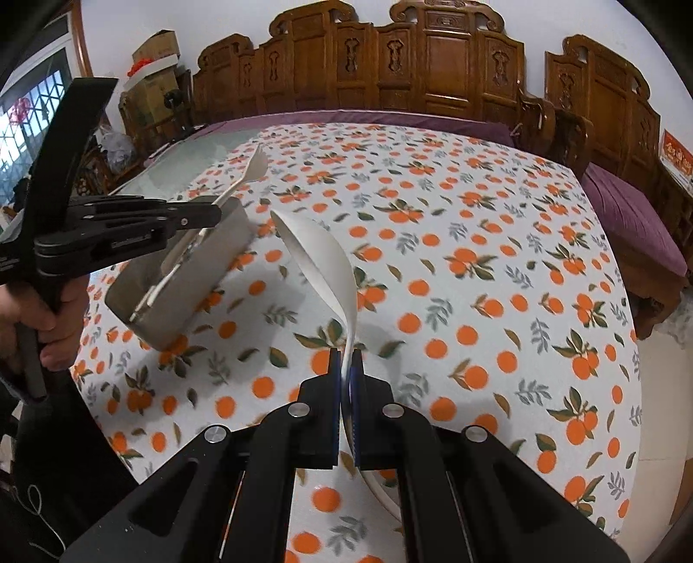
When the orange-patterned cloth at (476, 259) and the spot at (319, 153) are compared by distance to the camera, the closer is the orange-patterned cloth at (476, 259).
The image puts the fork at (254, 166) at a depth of 21.9 centimeters.
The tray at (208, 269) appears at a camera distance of 27.7 centimeters.
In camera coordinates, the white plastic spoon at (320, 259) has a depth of 12.5 centimeters.
